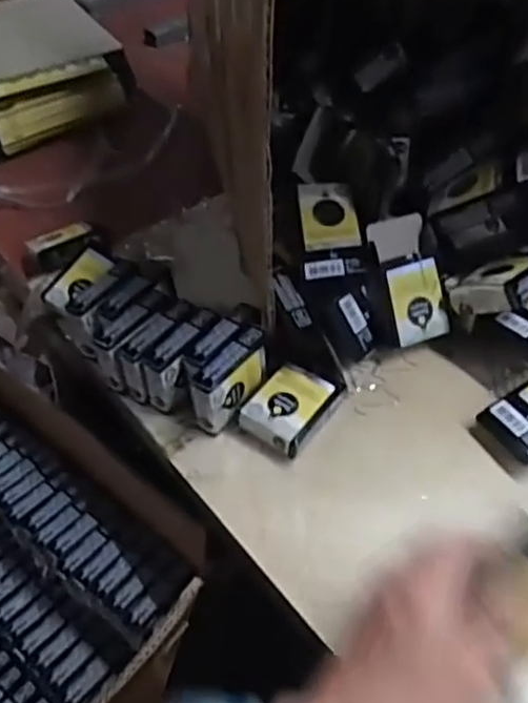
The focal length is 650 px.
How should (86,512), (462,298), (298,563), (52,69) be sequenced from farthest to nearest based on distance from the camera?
(52,69)
(86,512)
(462,298)
(298,563)

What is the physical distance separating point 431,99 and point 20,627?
0.573 m

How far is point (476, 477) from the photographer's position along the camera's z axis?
45.9 centimetres

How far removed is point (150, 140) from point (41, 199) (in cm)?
15.8

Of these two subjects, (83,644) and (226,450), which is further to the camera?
(83,644)

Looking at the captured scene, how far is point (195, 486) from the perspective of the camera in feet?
1.542

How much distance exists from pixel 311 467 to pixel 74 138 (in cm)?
56.6

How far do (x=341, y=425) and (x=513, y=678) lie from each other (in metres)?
0.216

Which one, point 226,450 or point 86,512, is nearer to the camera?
point 226,450

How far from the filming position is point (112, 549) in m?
0.553

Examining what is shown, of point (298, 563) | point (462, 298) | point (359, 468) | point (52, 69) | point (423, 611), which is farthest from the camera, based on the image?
point (52, 69)

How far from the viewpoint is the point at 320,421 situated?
0.494 metres

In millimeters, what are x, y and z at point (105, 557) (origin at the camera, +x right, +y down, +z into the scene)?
(-137, 178, 547)

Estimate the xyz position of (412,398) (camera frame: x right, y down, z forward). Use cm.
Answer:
(11.7, 3.8, 51.8)

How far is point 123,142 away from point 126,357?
1.359ft

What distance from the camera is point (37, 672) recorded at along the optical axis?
0.534 metres

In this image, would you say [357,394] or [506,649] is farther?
[357,394]

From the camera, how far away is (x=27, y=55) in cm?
83.0

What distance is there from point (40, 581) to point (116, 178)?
0.447 m

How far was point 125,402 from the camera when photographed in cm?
52.6

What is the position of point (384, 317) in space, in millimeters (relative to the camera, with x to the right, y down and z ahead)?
(96, -26, 529)

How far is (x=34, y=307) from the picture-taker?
0.618 metres

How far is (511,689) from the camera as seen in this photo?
32.2 centimetres
